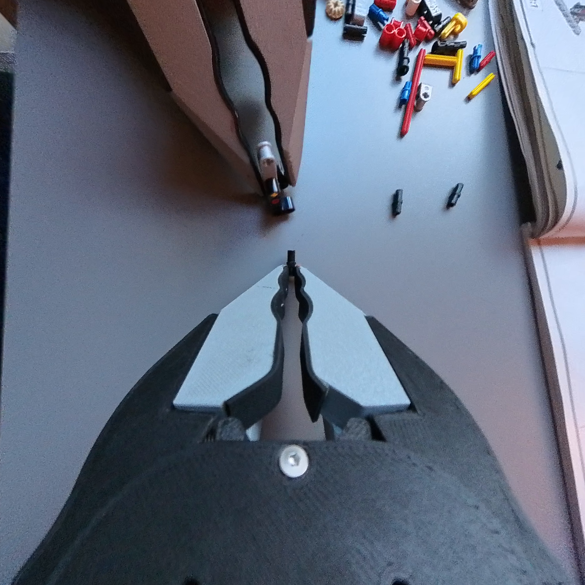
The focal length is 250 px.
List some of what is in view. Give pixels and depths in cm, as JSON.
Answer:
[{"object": "small black pin", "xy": [290, 257], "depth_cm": 15.1}, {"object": "open instruction booklet", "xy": [544, 126], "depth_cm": 16.1}]

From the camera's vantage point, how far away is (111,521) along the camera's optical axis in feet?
0.137

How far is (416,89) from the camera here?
0.168 meters

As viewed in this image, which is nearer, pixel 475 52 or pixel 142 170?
pixel 142 170

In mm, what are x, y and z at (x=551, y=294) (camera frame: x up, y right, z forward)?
(-1, 177, 168)

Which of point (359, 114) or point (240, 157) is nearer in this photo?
point (240, 157)

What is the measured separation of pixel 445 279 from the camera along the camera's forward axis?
167 millimetres

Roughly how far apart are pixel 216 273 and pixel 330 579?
0.457 feet

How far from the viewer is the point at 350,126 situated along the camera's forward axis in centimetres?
16.8

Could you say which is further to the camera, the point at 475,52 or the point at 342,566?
the point at 475,52

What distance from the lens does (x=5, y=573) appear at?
13.2cm

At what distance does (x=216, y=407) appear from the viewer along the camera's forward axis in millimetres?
64

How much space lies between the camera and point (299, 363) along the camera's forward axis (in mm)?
154

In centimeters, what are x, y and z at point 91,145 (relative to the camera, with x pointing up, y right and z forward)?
(9.0, -12.3, 15.1)

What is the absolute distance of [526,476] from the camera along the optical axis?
0.532ft

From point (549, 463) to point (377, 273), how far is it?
17.1 cm

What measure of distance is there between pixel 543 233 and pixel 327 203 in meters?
0.142

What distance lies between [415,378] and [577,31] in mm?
289
